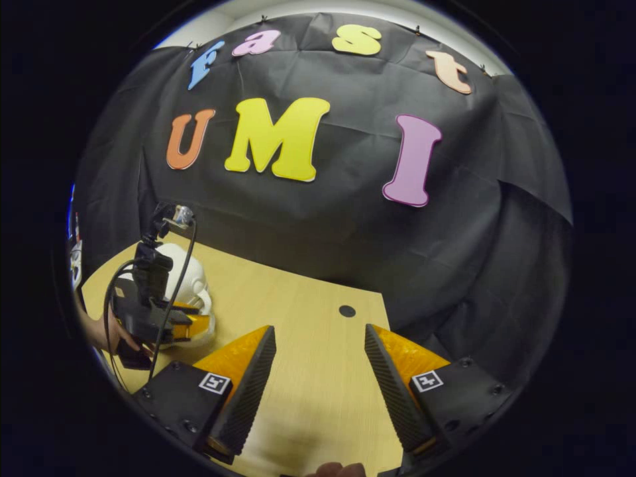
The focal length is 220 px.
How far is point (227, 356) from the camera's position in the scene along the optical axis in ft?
0.314

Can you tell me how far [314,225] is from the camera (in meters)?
0.681

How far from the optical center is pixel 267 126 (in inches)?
24.14

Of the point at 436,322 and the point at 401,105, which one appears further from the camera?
the point at 436,322

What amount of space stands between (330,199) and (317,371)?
53.6 cm

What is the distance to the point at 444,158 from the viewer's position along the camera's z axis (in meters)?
0.548

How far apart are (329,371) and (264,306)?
11.15 inches

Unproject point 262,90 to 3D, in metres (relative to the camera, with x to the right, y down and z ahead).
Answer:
(-0.214, -0.639, 0.580)

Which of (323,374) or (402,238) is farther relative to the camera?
(402,238)

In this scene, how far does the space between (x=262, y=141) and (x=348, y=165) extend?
0.313 metres

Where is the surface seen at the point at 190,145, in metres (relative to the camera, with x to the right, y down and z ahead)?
(-0.550, -0.458, 0.694)

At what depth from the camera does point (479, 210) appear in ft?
1.932

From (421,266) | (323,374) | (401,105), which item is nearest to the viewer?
(323,374)

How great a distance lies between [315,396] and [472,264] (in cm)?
74.8

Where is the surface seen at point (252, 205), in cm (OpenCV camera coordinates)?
(-22.7, -13.3, 69.9)

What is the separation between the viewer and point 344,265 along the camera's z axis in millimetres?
722

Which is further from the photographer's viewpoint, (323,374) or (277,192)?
(277,192)

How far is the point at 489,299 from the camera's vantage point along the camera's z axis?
57.6cm

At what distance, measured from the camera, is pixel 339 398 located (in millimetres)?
303

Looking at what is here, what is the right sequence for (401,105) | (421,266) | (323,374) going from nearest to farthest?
1. (323,374)
2. (401,105)
3. (421,266)

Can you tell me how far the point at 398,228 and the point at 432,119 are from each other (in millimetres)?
449

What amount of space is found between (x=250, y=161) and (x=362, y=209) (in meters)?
0.423

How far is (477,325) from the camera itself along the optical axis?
58.5cm
